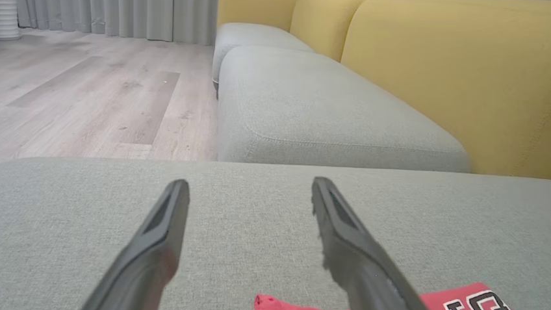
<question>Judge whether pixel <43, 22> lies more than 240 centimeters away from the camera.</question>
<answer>Yes.</answer>
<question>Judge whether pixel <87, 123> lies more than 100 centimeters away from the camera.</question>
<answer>Yes.</answer>
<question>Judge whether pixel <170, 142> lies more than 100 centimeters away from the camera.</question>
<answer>Yes.</answer>
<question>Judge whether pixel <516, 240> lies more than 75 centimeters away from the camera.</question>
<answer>No.</answer>
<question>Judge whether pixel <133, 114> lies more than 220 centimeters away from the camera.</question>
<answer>No.</answer>
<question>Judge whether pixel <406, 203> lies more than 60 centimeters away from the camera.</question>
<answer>No.</answer>
